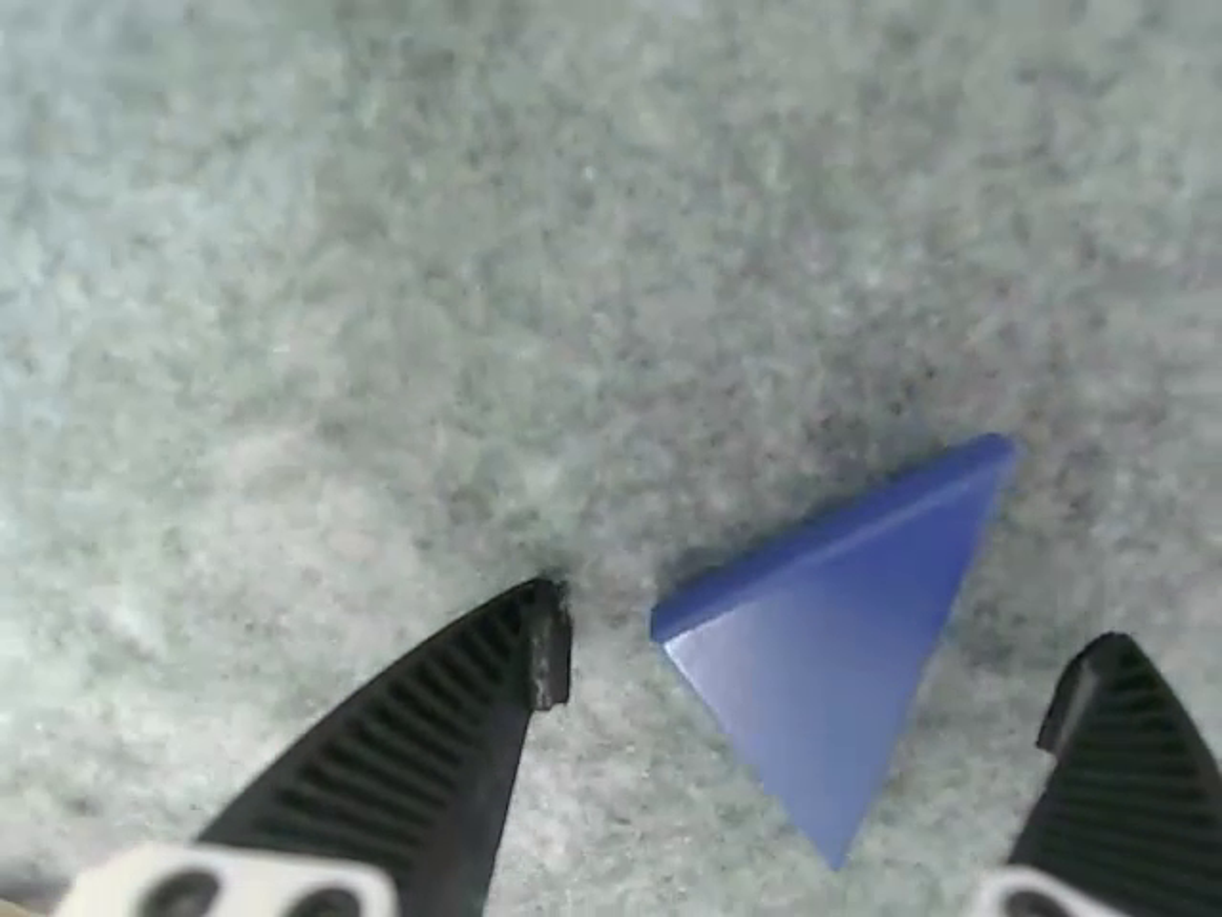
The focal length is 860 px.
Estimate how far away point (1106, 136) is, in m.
0.090
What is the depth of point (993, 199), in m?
0.093
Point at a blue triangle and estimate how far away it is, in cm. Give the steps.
Position in the image: (804, 640)
Opposite edges: (718, 570), (928, 656)
Size in pixels = √((928 − 718)² + (656 − 570)²) = 227 px
Physical size ≈ 2.8 cm
Distance from the camera = focal length × physical size / size in pixels = 860 × 2.8 / 227 = 10.6 cm
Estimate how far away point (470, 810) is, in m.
0.089
